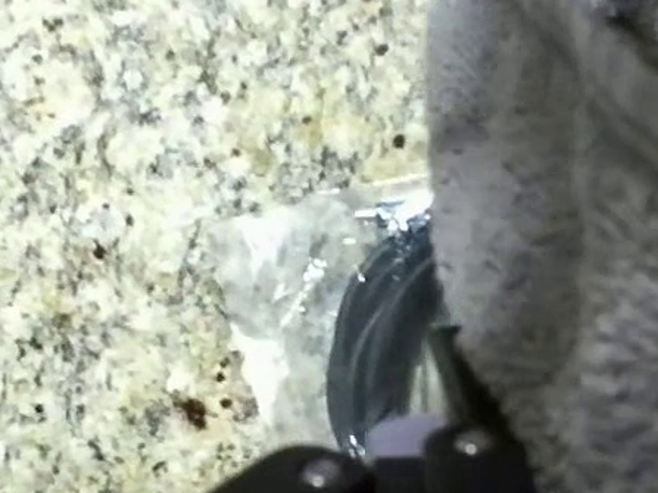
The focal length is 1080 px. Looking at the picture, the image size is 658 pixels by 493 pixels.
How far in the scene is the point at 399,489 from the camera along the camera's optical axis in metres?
0.123

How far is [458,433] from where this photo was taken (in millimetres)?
131

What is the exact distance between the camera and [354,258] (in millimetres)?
369

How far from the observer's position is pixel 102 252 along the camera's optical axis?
392mm

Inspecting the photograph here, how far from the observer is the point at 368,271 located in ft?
1.171

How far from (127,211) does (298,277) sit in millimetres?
69

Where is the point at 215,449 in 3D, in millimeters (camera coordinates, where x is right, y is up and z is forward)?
(-40, -72, 380)

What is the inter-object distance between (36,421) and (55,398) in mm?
11

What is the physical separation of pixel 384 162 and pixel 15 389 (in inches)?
6.22

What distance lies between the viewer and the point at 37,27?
404mm

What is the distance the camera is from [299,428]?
37.0 centimetres

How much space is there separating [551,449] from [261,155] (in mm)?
277

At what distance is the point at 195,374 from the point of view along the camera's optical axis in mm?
383

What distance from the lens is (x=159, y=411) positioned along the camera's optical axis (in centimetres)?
38.4

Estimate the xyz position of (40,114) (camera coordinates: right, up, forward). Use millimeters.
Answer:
(-107, 49, 400)

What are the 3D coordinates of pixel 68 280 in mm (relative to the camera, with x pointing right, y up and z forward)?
(-95, -13, 393)
